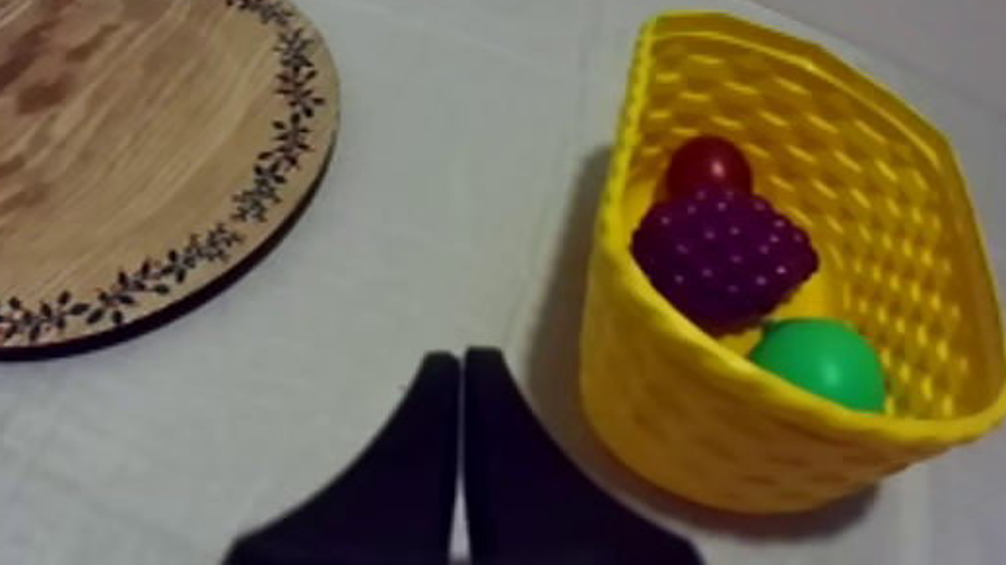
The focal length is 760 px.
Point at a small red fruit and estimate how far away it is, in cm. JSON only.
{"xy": [707, 164], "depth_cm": 36.6}
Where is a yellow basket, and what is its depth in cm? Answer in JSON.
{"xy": [725, 433], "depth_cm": 22.7}
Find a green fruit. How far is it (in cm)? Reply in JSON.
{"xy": [812, 350], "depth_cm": 27.1}
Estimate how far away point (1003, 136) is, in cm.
56.8
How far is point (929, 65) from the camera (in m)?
0.592
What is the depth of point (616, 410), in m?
0.263
